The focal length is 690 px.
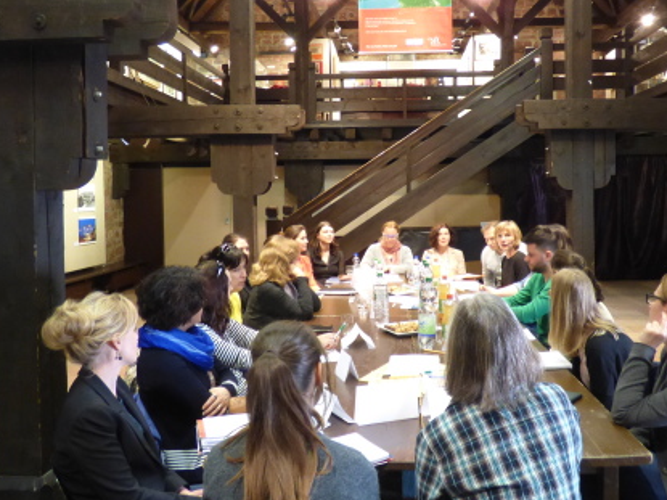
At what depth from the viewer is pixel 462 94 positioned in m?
10.2

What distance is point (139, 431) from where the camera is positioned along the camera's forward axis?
2.13m

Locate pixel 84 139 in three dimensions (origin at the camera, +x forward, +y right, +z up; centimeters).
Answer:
(289, -103, 46)

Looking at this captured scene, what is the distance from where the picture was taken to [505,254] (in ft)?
18.7

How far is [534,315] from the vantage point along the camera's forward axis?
3.85 m

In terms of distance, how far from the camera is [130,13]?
8.91 ft

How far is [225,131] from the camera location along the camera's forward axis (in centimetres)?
643

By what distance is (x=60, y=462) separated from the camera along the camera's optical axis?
6.67ft

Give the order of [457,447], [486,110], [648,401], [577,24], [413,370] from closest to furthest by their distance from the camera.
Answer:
1. [457,447]
2. [648,401]
3. [413,370]
4. [577,24]
5. [486,110]

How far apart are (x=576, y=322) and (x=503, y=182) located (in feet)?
30.0

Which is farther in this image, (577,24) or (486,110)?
(486,110)

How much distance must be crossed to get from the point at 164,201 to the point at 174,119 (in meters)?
6.99

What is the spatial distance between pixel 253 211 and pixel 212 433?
15.2 ft

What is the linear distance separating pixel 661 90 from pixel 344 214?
4180mm

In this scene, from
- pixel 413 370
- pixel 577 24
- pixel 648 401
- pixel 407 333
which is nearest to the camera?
pixel 648 401

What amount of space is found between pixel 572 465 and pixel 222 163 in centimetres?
539

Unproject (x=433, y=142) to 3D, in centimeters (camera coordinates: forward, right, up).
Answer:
(799, 118, 128)

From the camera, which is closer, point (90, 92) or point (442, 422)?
point (442, 422)

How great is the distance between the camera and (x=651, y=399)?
219cm

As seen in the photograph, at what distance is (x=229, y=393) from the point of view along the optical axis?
9.37 feet

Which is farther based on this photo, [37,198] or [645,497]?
[37,198]

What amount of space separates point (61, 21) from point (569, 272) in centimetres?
230

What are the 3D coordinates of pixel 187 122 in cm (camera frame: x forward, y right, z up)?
(641, -135, 118)
